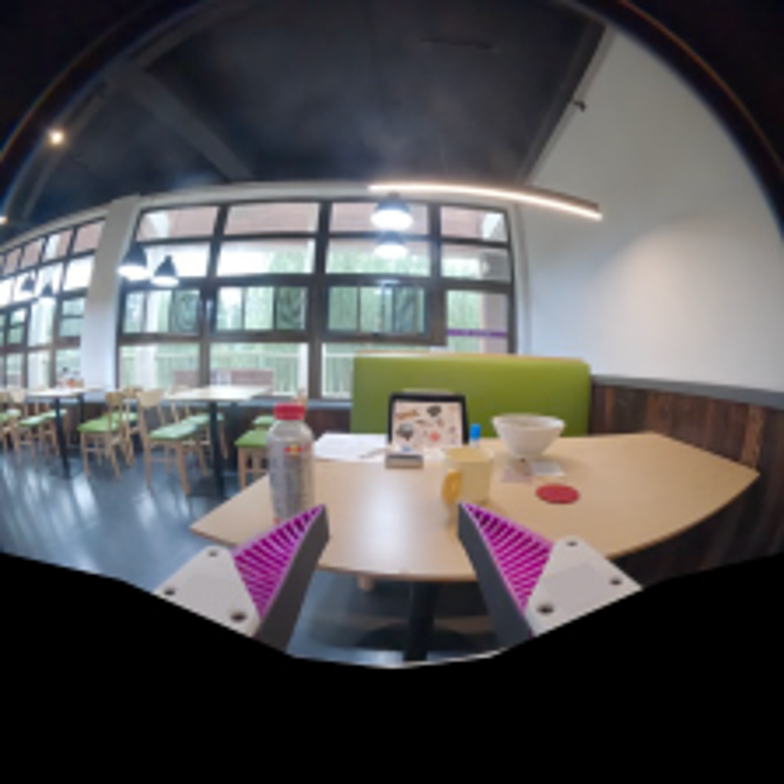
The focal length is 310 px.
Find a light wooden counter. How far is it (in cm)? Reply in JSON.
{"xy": [386, 519], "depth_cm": 44.9}
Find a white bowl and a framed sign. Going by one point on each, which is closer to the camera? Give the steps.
White bowl: pixel (530, 439), depth ≈ 68.5 cm
Framed sign: pixel (425, 425), depth ≈ 97.6 cm
Compare the depths: 68.5 < 97.6
Closer to the camera: white bowl
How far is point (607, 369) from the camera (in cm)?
170.9
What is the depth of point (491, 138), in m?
2.006
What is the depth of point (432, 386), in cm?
153.6
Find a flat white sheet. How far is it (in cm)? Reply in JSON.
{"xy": [348, 449], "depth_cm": 86.3}
